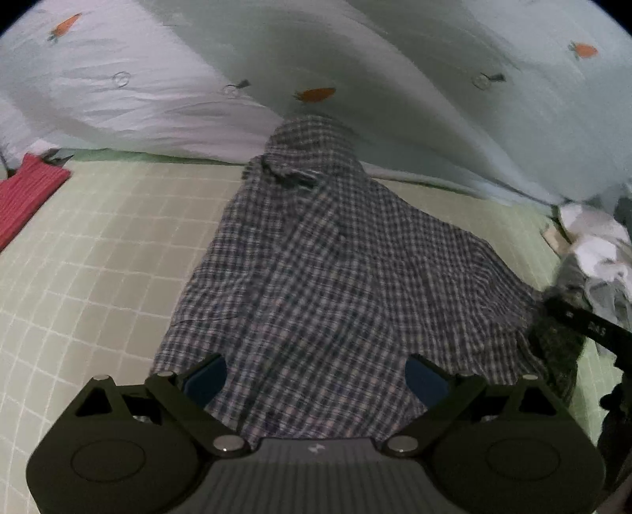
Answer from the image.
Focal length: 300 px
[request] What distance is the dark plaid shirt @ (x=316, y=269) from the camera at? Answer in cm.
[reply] 26.7 cm
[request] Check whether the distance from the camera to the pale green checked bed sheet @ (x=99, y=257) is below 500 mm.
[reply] yes
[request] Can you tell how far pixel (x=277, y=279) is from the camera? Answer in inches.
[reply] 10.4 in
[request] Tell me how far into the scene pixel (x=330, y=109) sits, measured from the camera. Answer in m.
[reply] 0.395 m
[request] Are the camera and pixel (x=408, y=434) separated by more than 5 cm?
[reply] yes
